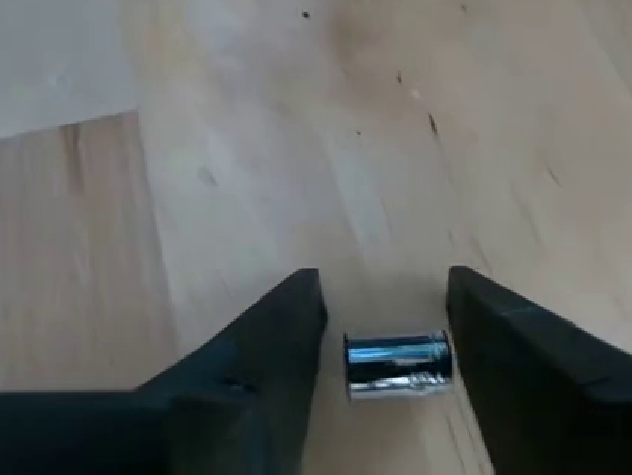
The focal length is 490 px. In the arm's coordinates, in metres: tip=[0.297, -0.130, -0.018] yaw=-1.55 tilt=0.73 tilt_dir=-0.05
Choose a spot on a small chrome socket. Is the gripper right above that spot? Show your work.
Small chrome socket: pixel (395, 362)
Where the gripper would land: (385, 288)
Gap right in the image: about 0.000 m
Gap up in the image: about -0.016 m
Image right, in the arm's axes = (cos(yaw), sin(yaw)) = (cos(-1.55), sin(-1.55)) = (0.021, -1.000)
Image up, in the arm's axes = (-sin(yaw), cos(yaw)) = (1.000, 0.021)
Move = gap right * image right + gap up * image up = 0.000 * (0.021, -1.000) + (-0.016) * (1.000, 0.021) = (-0.016, 0.000) m
New position = tip + move = (0.297, -0.130) + (-0.016, 0.000) = (0.281, -0.130) m
Length of the move = sqrt((-0.016)^2 + 0.000^2) = 0.016 m
Lined up (within 0.02 m)? 0.016 < 0.02, so yes
